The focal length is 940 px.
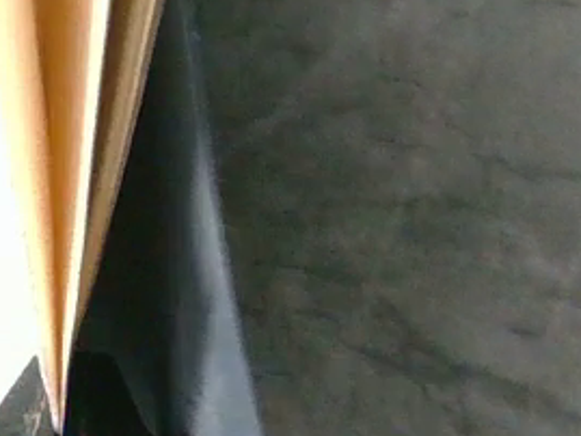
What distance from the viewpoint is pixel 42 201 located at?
0.101 metres

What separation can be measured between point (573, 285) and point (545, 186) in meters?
0.011

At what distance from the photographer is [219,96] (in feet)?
0.435

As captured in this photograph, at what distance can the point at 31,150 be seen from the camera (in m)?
0.100

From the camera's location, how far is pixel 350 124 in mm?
116

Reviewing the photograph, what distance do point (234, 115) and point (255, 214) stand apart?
1.5cm

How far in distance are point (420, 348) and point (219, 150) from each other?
0.132 ft

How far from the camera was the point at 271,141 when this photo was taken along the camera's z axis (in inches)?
5.06

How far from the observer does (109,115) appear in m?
0.100

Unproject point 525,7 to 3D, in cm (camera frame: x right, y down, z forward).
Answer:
(2.1, -1.9, 9.3)

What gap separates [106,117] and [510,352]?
53 millimetres

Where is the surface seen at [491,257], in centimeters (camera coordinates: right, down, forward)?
(2.1, 0.5, 10.9)

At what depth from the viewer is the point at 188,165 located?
0.396 feet

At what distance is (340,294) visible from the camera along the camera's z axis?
0.432 ft

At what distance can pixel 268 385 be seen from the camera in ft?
0.515

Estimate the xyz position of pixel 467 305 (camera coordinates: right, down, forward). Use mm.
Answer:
(20, 10, 115)

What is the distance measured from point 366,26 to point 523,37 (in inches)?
0.76
